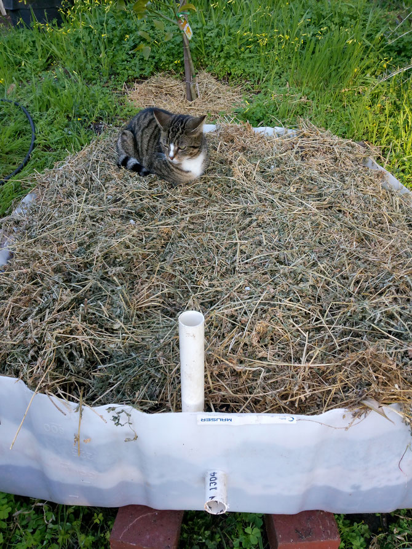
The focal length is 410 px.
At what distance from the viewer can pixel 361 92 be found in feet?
12.0

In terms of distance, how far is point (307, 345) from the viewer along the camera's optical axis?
175 cm

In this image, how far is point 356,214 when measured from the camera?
2467 mm

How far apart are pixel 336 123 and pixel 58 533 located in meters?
3.38

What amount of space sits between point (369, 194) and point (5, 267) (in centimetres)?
222

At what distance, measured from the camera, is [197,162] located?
2.74m

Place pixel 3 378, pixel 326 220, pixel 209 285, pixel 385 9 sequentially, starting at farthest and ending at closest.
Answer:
1. pixel 385 9
2. pixel 326 220
3. pixel 209 285
4. pixel 3 378

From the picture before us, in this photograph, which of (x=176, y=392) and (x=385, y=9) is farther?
(x=385, y=9)

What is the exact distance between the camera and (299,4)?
430cm

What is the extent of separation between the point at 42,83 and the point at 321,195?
280 centimetres

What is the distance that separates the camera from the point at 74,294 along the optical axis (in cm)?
193

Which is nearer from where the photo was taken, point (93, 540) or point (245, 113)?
point (93, 540)

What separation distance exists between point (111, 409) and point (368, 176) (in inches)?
90.3

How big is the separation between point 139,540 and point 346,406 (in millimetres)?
902

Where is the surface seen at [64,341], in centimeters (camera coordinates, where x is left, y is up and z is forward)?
(61, -29, 176)

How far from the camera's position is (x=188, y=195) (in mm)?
2648

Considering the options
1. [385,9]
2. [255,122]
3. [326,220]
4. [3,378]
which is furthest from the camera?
[385,9]

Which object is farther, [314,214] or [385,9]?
[385,9]

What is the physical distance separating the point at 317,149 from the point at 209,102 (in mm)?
1304

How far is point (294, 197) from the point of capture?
257 centimetres

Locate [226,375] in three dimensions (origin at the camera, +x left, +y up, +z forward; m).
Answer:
(-0.08, -0.40, 1.64)

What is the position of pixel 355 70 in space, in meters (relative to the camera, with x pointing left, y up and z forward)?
(-1.31, 1.80, 3.62)

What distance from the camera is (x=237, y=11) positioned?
4.36 m
